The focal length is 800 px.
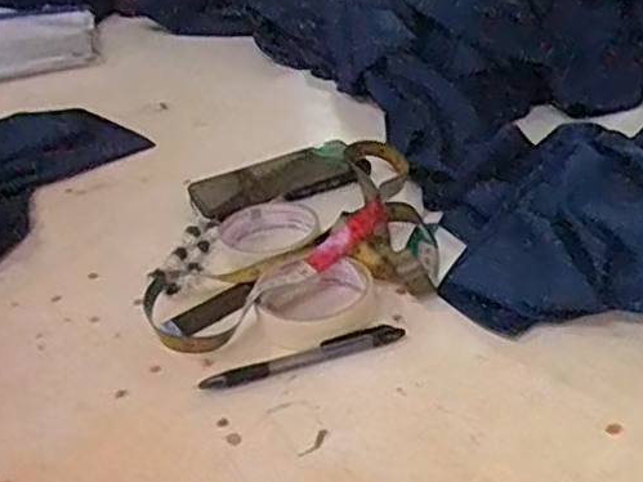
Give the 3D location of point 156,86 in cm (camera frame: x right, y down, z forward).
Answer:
(-21.2, -19.8, 102.3)

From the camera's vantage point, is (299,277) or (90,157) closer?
(299,277)

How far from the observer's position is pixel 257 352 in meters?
0.545

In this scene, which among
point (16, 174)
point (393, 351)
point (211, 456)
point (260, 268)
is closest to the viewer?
point (211, 456)

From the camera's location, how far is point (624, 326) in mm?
525

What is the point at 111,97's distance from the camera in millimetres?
983

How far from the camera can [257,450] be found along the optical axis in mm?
471

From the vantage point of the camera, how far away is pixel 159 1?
136.2cm

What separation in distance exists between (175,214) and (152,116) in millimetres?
271

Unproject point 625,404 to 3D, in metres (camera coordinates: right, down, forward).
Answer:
(0.179, 0.096, 0.466)

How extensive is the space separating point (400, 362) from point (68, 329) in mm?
249

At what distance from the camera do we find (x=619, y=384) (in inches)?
18.95

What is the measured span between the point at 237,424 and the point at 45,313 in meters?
0.208

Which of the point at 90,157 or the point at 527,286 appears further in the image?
the point at 90,157

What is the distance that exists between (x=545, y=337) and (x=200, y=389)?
0.757ft

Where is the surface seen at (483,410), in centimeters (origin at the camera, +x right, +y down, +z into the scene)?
(9.7, 10.2, 47.7)

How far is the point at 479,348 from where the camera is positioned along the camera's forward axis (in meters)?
0.523

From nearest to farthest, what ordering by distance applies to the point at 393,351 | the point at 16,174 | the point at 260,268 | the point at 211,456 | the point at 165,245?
the point at 211,456 → the point at 393,351 → the point at 260,268 → the point at 165,245 → the point at 16,174

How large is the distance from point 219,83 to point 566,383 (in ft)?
2.166

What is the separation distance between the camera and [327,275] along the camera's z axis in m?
0.604

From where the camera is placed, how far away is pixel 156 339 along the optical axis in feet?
1.836

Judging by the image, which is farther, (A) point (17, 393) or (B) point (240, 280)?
(B) point (240, 280)
